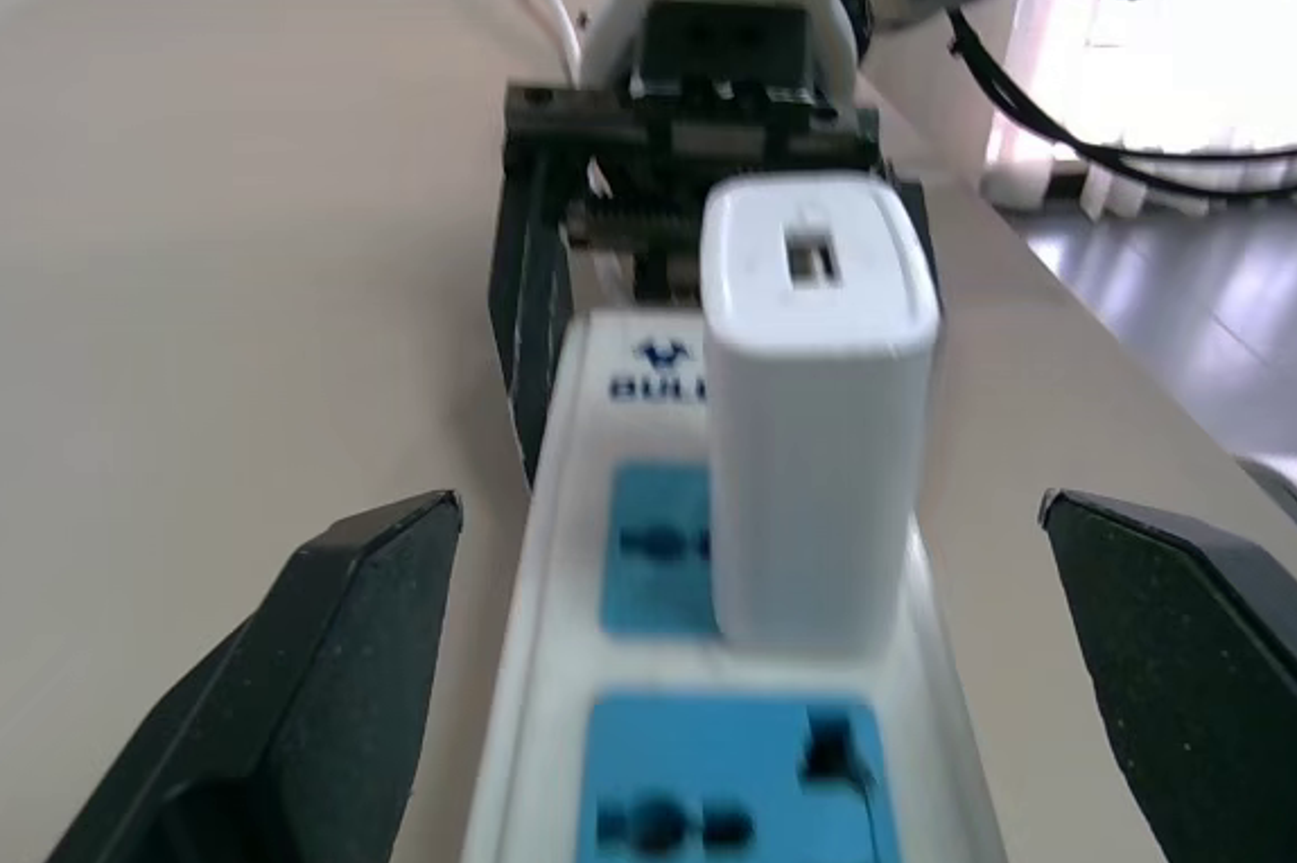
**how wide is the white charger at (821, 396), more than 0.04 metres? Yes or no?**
No

